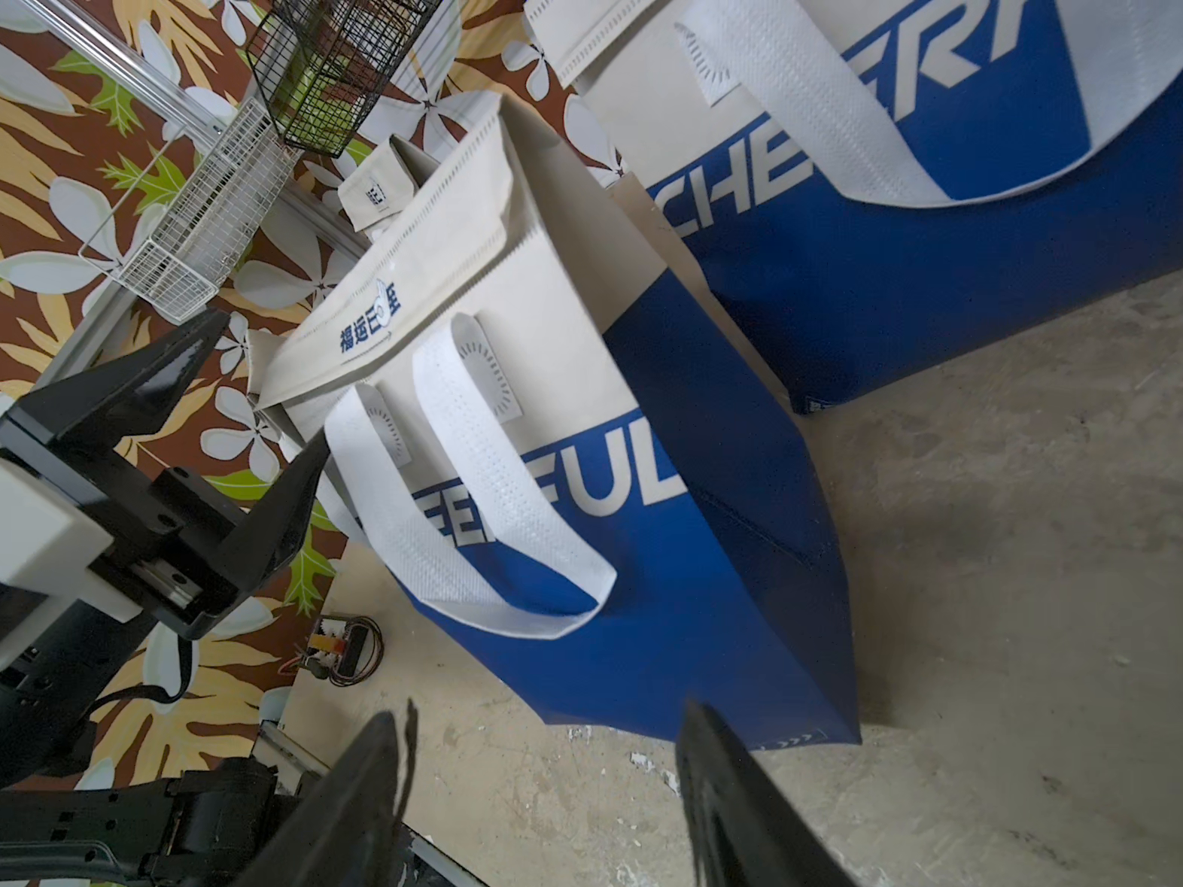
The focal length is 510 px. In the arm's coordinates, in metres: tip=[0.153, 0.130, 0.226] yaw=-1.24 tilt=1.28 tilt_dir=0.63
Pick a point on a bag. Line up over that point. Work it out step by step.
Bag: pixel (574, 475)
Where the gripper would land: (908, 835)
Offset right in the image ≈ -0.005 m
Offset up in the image ≈ 0.072 m
Image right, in the arm's axes = (cos(yaw), sin(yaw)) = (cos(-1.24), sin(-1.24)) = (0.325, -0.946)
Image up, in the arm's axes = (-sin(yaw), cos(yaw)) = (0.946, 0.325)
Move = offset right · image right + offset up · image up = -0.005 · (0.325, -0.946) + 0.072 · (0.946, 0.325) = (0.066, 0.028) m
New position = tip + move = (0.153, 0.130) + (0.066, 0.028) = (0.219, 0.158) m
Distance to move = √(0.066² + 0.028²) = 0.072 m
Lined up to begin with (within 0.02 m)? 0.072 ≥ 0.02, so no
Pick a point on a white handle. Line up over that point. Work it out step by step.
White handle: pixel (760, 39)
Where the gripper would land: (908, 835)
Offset right in the image ≈ 0.093 m, ignoring height (the point only appears left of the landing spot because of the viewpoint)
Offset up in the image ≈ 0.192 m
Image right, in the arm's axes = (cos(yaw), sin(yaw)) = (cos(-1.24), sin(-1.24)) = (0.325, -0.946)
Image up, in the arm's axes = (-sin(yaw), cos(yaw)) = (0.946, 0.325)
Move = offset right · image right + offset up · image up = 0.093 · (0.325, -0.946) + 0.192 · (0.946, 0.325) = (0.212, -0.026) m
New position = tip + move = (0.153, 0.130) + (0.212, -0.026) = (0.365, 0.104) m
Distance to move = √(0.212² + (-0.026)²) = 0.214 m
Lined up to begin with (within 0.02 m)? 0.214 ≥ 0.02, so no
